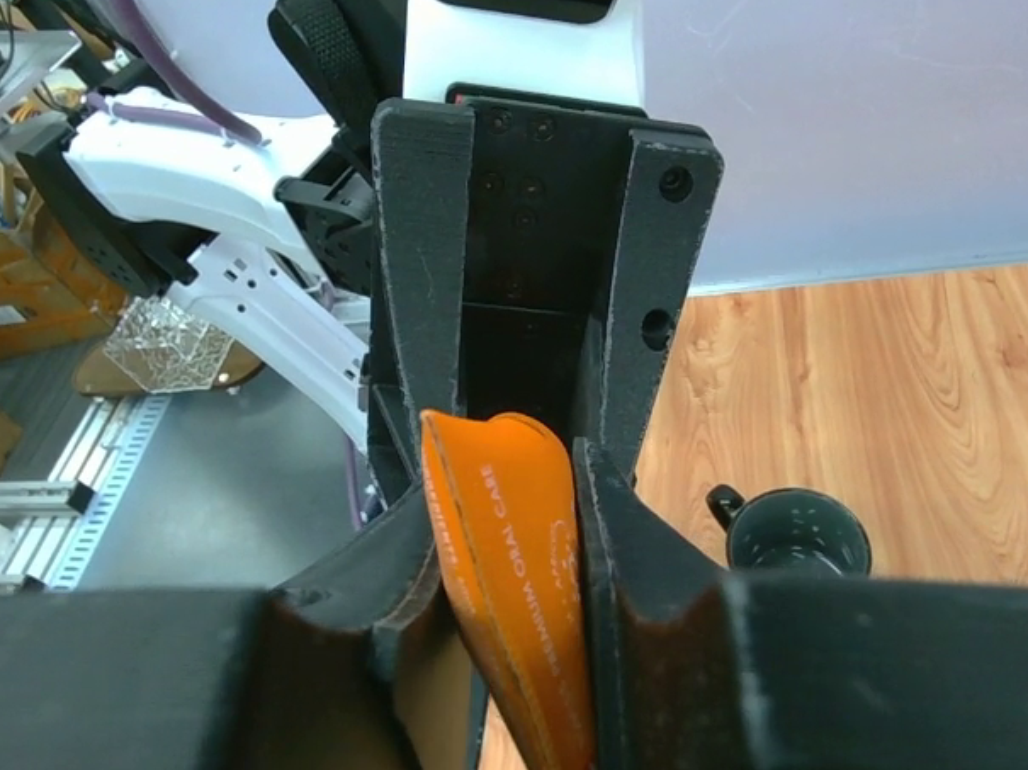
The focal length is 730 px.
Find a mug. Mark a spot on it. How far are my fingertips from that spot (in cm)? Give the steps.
Where the fingertips would meet: at (493, 460), depth ≈ 14.9 cm
Mug: at (792, 529), depth ≈ 52.4 cm
Forward = object depth - fingertip depth = 52.4 - 14.9 = 37.5 cm
Right of the fingertips ≈ 20.0 cm
Down from the fingertips ≈ 9.6 cm
Straight-line distance = √(forward² + right² + down²) = √(37.5² + 20.0² + 9.6²) = 43.6 cm
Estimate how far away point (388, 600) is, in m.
0.072
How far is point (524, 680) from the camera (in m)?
0.081
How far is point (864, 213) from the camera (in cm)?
72.2
